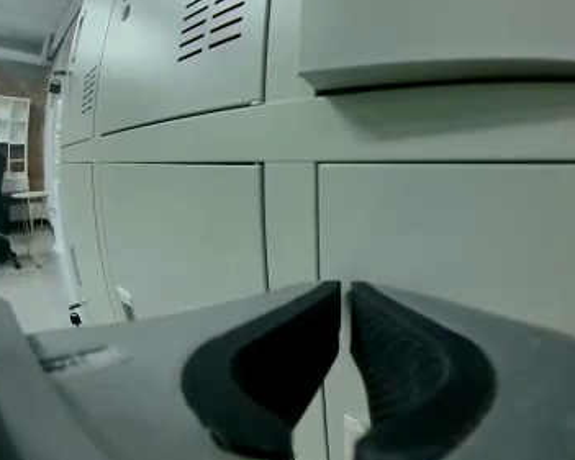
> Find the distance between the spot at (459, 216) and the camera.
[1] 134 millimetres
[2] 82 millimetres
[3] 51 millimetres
[2] 82 millimetres
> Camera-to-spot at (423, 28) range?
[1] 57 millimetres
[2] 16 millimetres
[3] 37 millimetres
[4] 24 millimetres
[1] 57 millimetres
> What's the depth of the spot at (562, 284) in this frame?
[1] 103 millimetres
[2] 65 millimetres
[2] 65 millimetres
